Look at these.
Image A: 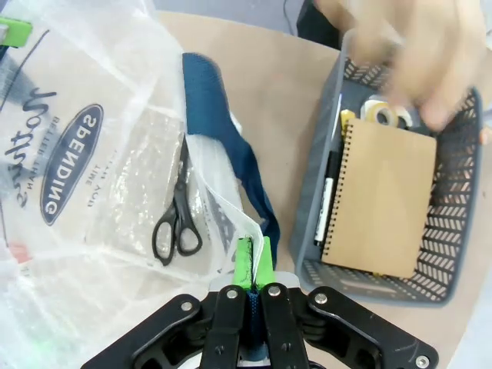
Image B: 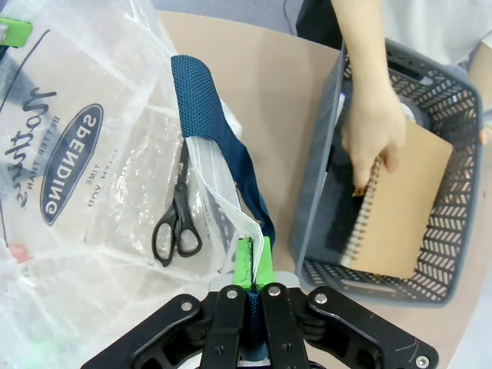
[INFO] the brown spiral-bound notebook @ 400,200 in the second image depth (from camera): 0.358 m
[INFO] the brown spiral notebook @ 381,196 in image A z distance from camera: 0.356 m
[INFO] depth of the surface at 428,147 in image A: 0.353 m
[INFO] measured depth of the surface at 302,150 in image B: 0.412 m
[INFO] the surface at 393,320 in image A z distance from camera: 0.402 m
